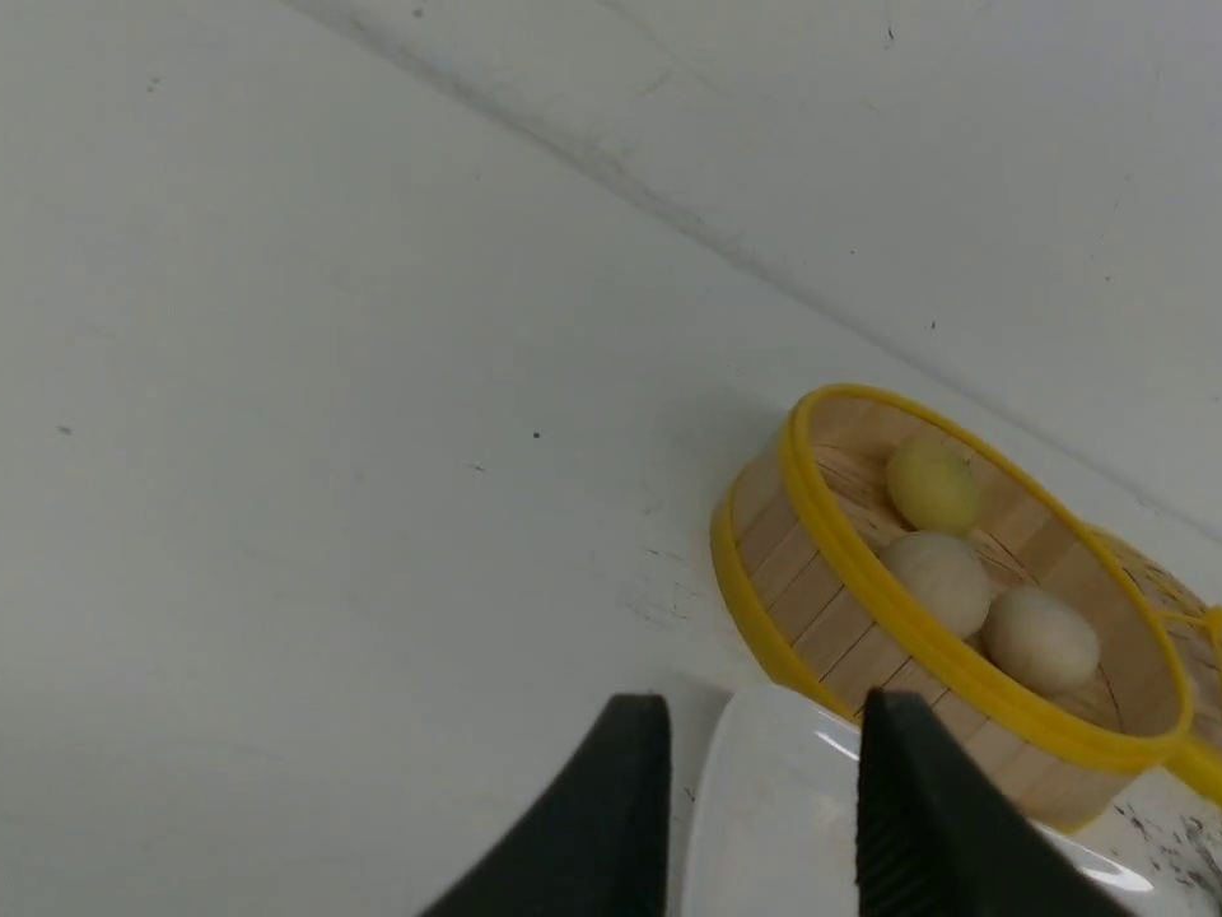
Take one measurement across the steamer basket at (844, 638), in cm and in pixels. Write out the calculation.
Physical size ≈ 22.1 cm
Edge pixels: (736, 481), (1186, 727)
Size in the image = √((1186 − 736)² + (727 − 481)²) = 513 px
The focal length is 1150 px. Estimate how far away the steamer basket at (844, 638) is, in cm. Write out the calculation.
Distance from the camera = focal length × physical size ÷ size in the image = 1150 × 22.1 ÷ 513 = 49.5 cm
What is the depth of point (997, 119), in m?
0.781
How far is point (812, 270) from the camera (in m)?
0.837
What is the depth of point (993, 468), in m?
0.624
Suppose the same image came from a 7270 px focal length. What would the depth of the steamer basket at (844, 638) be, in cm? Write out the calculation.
Distance from the camera = focal length × physical size ÷ size in the image = 7270 × 22.1 ÷ 513 = 313.2 cm
